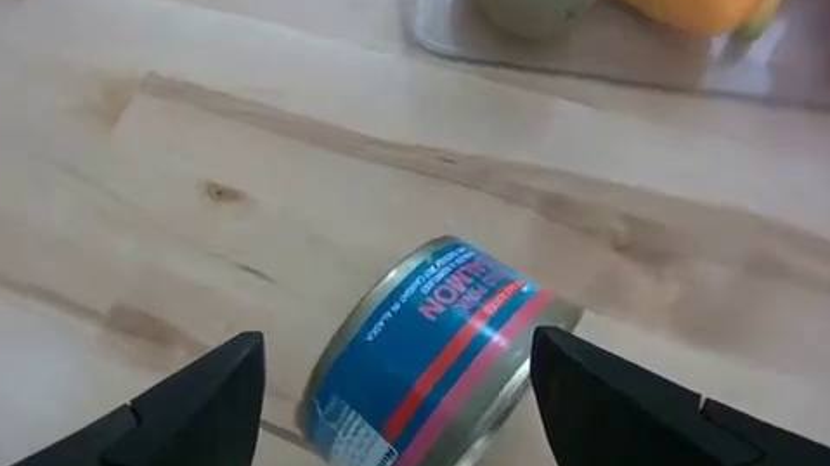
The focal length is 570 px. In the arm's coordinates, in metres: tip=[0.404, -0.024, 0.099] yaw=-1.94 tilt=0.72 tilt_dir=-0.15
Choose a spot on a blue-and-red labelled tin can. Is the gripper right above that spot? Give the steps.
Blue-and-red labelled tin can: at (420, 380)
Spot straight below the gripper: (423, 377)
Gap right in the picture ~ -0.001 m
Gap up in the picture ~ -0.001 m
Picture right, in the arm's axes = (cos(yaw), sin(yaw)) = (cos(-1.94), sin(-1.94)) = (-0.361, -0.933)
Picture up, in the arm's axes = (-sin(yaw), cos(yaw)) = (0.933, -0.361)
Move = gap right * picture right + gap up * picture up = -0.001 * (-0.361, -0.933) + (-0.001) * (0.933, -0.361) = (-0.001, 0.001) m
New position = tip + move = (0.404, -0.024) + (-0.001, 0.001) = (0.403, -0.023) m
Distance to move = sqrt((-0.001)**2 + 0.001**2) = 0.001 m
Lined up (within 0.02 m)? 0.001 < 0.02, so yes
